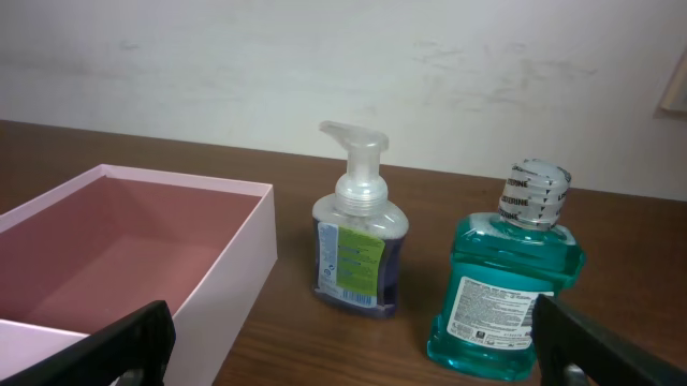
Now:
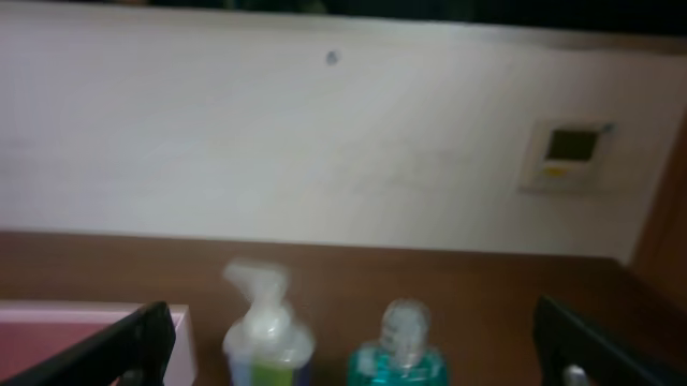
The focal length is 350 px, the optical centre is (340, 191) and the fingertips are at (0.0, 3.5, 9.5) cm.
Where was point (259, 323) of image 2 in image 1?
[354, 182]
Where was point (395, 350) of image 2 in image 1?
[519, 212]
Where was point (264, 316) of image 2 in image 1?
[360, 176]
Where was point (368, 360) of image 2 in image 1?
[482, 223]
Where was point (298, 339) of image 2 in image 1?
[394, 213]
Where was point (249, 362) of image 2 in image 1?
[339, 226]
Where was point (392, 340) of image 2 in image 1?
[517, 199]
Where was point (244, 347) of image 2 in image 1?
[335, 209]
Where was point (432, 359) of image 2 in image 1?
[564, 232]
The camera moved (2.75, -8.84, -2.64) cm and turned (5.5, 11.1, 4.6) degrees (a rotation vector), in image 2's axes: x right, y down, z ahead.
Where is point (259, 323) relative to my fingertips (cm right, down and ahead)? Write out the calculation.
Match in image 1: (354, 182)
Lens distortion: small
With the camera's turn undone = (354, 182) rotated by (-5.5, -11.1, -4.6) degrees = (286, 217)
Disparity in y = 217 − 323 = -106 px
Pixels from centre = 217 − 191 = 26 px
Depth = (focal length × move down − pixels from centre × move ahead) / disparity = (350 × (-8.84) − 26 × (-2.64)) / (-106) = (-3094 − (-68.64)) / (-106) = -3025.36 / (-106) = 28.5 cm
Right of the camera = (x − centre x) × depth / focal length = (259 − 340) × 28.5 / 350 = -6.6 cm
Down from the camera = (y − centre y) × depth / focal length = (323 − 191) × 28.5 / 350 = 10.7 cm
From the fingertips = (right, down, depth) − fingertips = (-6.6, 10.7, 28.5) − (0.0, 3.5, 9.5) = (-6.6, 7.2, 19.0) cm
Between the fingers? no
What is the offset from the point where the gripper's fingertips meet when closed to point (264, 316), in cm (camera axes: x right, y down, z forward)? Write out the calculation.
Match in image 1: (360, 176)
Lens distortion: small
With the camera's turn undone = (360, 176) rotated by (-5.5, -11.1, -4.6) degrees = (292, 211)
Disparity in y = 211 − 316 = -105 px
Pixels from centre = 211 − 191 = 20 px
Depth = (focal length × move down − pixels from centre × move ahead) / disparity = (350 × (-8.84) − 20 × (-2.64)) / (-105) = (-3094 − (-52.8)) / (-105) = -3041.2 / (-105) = 29.0 cm
Right of the camera = (x − centre x) × depth / focal length = (264 − 340) × 29.0 / 350 = -6.3 cm
Down from the camera = (y − centre y) × depth / focal length = (316 − 191) × 29.0 / 350 = 10.4 cm
From the fingertips = (right, down, depth) − fingertips = (-6.3, 10.4, 29.0) − (0.0, 3.5, 9.5) = (-6.3, 6.9, 19.5) cm
Between the fingers? no
